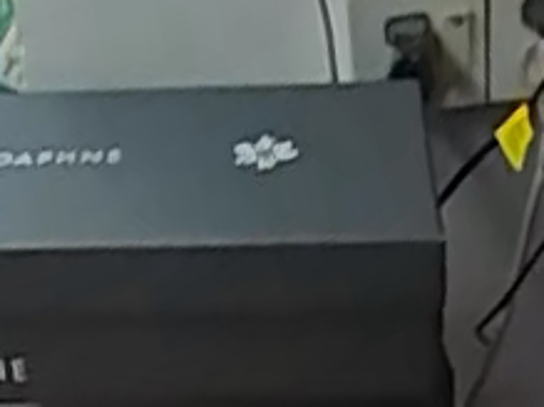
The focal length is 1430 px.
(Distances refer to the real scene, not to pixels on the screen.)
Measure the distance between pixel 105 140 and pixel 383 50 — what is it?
231 millimetres

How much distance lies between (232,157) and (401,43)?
175mm

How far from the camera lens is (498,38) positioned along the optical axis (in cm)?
91.1

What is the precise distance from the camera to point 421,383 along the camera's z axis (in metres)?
0.739

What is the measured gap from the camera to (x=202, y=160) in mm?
759

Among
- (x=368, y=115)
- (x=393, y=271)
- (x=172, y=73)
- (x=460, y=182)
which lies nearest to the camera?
(x=393, y=271)

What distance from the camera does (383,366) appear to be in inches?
28.67

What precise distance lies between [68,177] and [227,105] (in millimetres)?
101

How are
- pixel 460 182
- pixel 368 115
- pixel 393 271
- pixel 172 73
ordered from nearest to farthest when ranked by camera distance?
pixel 393 271, pixel 368 115, pixel 460 182, pixel 172 73

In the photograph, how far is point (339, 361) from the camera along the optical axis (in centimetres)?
72.4

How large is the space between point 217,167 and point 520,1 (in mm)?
262

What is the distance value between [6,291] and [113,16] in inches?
16.55

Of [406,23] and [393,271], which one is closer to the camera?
[393,271]

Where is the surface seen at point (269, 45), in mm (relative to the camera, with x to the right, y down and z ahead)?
(-2, -134, 1231)

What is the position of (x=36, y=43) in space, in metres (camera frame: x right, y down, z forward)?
(-0.174, -0.118, 1.052)

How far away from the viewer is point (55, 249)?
0.693m

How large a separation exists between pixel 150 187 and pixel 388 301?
0.140 meters

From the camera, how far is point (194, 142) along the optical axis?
0.764m

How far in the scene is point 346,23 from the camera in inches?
35.62

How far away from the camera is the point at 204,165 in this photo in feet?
2.480

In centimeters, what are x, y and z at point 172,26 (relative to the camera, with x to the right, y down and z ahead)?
(-7.8, -13.9, 112.5)

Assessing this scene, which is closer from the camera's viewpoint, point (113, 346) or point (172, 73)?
point (113, 346)

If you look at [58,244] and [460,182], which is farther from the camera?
[460,182]
